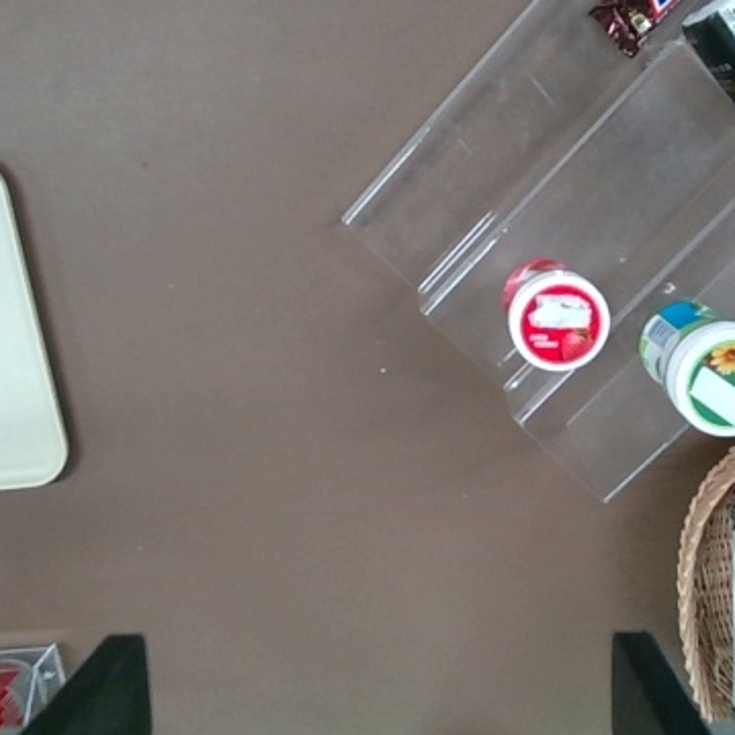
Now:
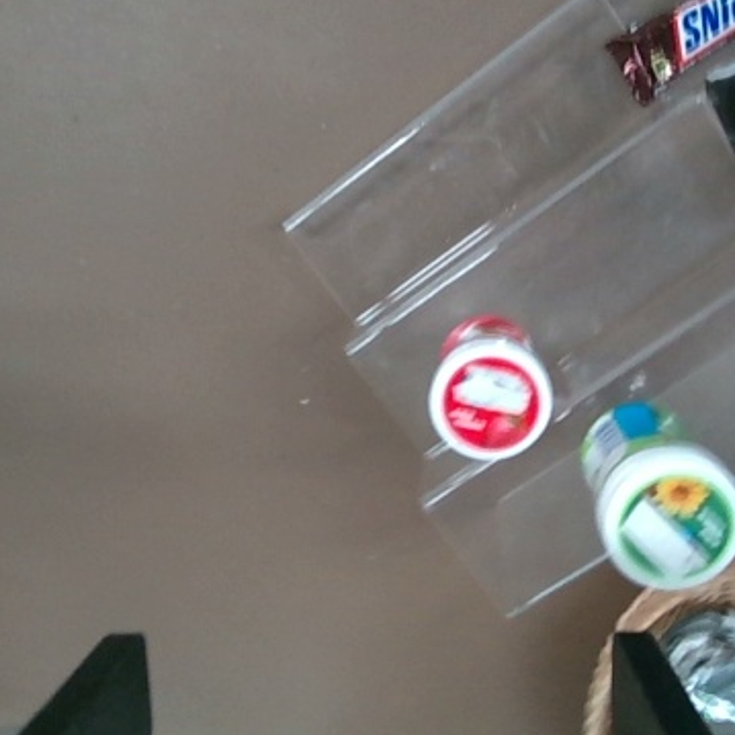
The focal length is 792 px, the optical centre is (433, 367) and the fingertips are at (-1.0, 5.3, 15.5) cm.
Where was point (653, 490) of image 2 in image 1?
[710, 357]
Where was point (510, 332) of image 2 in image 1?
[560, 267]
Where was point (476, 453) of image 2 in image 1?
[556, 367]
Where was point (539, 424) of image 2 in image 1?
[602, 333]
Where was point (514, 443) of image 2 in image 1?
[586, 352]
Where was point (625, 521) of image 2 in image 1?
[692, 386]
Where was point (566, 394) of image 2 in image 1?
[612, 312]
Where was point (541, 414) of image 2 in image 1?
[603, 324]
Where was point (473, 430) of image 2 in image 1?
[551, 348]
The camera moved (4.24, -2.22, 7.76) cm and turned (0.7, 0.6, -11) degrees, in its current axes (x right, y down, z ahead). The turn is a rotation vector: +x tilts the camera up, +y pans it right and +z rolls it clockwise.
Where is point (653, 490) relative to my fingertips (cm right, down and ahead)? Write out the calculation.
In image 1: (710, 357)
Lens distortion: small
Without the rotation = (710, 357) rotated by (-0.7, -0.6, 11) degrees = (697, 419)
Parallax in y = 419 − 490 = -71 px
Pixels from centre = 419 − 367 = 52 px
Depth = (focal length × move down − pixels from centre × move ahead) ÷ parallax = (792 × (-2.22) − 52 × 7.76) ÷ (-71) = (-1758.24 − 403.52) ÷ (-71) = -2161.76 ÷ (-71) = 30.4 cm
Right of the camera = (x − centre x) × depth ÷ focal length = (653 − 433) × 30.4 ÷ 792 = 8.4 cm
Down from the camera = (y − centre y) × depth ÷ focal length = (490 − 367) × 30.4 ÷ 792 = 4.7 cm
Offset = (right, down, depth) − fingertips = (8.4, 4.7, 30.4) − (-1.0, 5.3, 15.5) = (9.4, -0.6, 14.9) cm
Between the fingers? no
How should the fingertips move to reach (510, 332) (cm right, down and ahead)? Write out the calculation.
In image 1: (560, 267)
Lens distortion: small
Without the rotation = (560, 267) rotated by (-0.7, -0.6, 11) degrees = (567, 302)
Parallax in x = 567 − 510 = 57 px
Pixels from centre = 567 − 433 = 134 px
Depth = (focal length × move right − pixels from centre × move ahead) ÷ parallax = (792 × 4.24 − 134 × 7.76) ÷ 57 = (3358.08 − 1039.84) ÷ 57 = 2318.24 ÷ 57 = 40.7 cm
Right of the camera = (x − centre x) × depth ÷ focal length = (510 − 433) × 40.7 ÷ 792 = 4.0 cm
Down from the camera = (y − centre y) × depth ÷ focal length = (332 − 367) × 40.7 ÷ 792 = -1.8 cm
Offset = (right, down, depth) − fingertips = (4.0, -1.8, 40.7) − (-1.0, 5.3, 15.5) = (5.0, -7.1, 25.2) cm
Between the fingers? no
